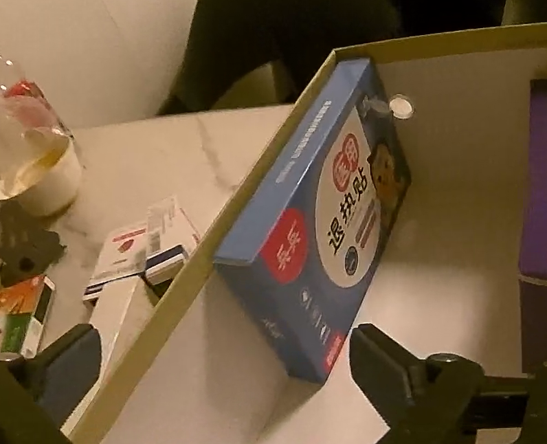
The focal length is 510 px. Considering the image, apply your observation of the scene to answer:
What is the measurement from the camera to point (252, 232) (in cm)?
23.4

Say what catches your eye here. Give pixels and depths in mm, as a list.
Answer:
- blue box (316, 231): 265 mm
- cardboard box (536, 33): 256 mm

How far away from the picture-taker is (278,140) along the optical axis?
0.277m

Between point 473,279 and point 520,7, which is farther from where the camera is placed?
point 520,7

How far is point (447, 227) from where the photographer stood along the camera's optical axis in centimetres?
33.1

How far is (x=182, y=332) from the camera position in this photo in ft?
0.723

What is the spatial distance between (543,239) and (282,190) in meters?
0.124

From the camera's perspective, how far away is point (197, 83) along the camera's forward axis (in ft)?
3.259

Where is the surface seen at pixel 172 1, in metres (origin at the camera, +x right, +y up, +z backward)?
(-0.215, 0.486, -1.045)

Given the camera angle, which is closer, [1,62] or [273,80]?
[1,62]

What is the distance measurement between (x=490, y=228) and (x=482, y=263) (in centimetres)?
3.0

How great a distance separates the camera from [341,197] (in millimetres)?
287

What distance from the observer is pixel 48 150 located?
0.628m

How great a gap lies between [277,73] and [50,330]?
730 millimetres

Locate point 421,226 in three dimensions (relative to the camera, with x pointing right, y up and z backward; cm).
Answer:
(10.1, -0.3, -34.1)

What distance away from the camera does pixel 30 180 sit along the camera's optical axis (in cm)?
59.4

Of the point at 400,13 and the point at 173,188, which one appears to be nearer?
the point at 173,188

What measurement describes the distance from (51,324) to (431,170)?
34.3cm
